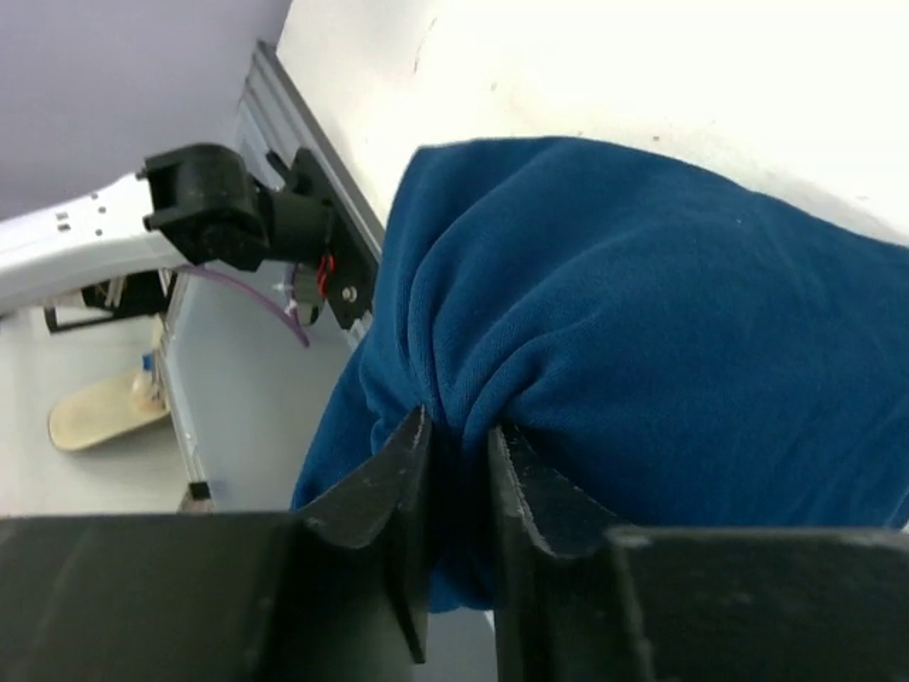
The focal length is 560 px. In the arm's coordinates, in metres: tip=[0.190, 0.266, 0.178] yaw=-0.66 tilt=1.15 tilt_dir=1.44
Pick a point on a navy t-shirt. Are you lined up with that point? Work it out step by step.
Navy t-shirt: pixel (639, 327)
Where the gripper would land if lowered straight down: (726, 395)
Gap right in the picture ≈ 0.038 m, ignoring height (the point only appears left of the landing spot because of the viewpoint)
Gap up in the picture ≈ 0.023 m
Picture right, in the arm's axes = (cos(yaw), sin(yaw)) = (cos(-0.66), sin(-0.66)) = (0.790, -0.613)
Picture up, in the arm's axes = (-sin(yaw), cos(yaw)) = (0.613, 0.790)
Move = gap right × picture right + gap up × picture up = 0.038 × (0.790, -0.613) + 0.023 × (0.613, 0.790) = (0.044, -0.005) m
New position = tip + move = (0.190, 0.266) + (0.044, -0.005) = (0.234, 0.261) m
Distance to move = √(0.044² + (-0.005)²) = 0.044 m
Lined up (within 0.02 m)? 0.044 ≥ 0.02, so no
